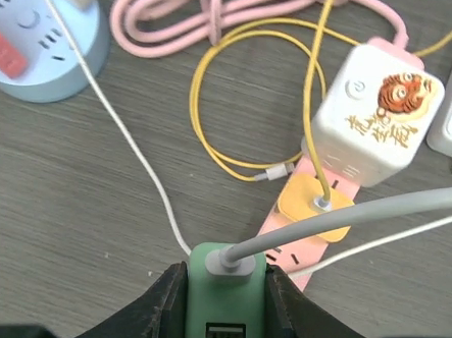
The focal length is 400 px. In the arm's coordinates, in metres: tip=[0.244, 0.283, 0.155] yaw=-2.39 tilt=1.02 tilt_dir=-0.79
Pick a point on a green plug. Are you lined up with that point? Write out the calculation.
Green plug: at (226, 320)
Where the gripper would land if lowered straight down: (227, 276)
Error right in the image ≈ 0.001 m
Error up in the image ≈ -0.013 m
Image right, in the arm's axes = (cos(yaw), sin(yaw)) = (cos(-2.39), sin(-2.39)) = (-0.731, -0.683)
Image up, in the arm's axes = (-sin(yaw), cos(yaw)) = (0.683, -0.731)
Move = error right × image right + error up × image up = 0.001 × (-0.731, -0.683) + (-0.013) × (0.683, -0.731) = (-0.010, 0.009) m
Target = tip + move = (0.244, 0.283) + (-0.010, 0.009) = (0.234, 0.292) m
Length of the move = √((-0.010)² + 0.009²) = 0.013 m
Lined up (within 0.02 m)? 0.013 < 0.02, so yes
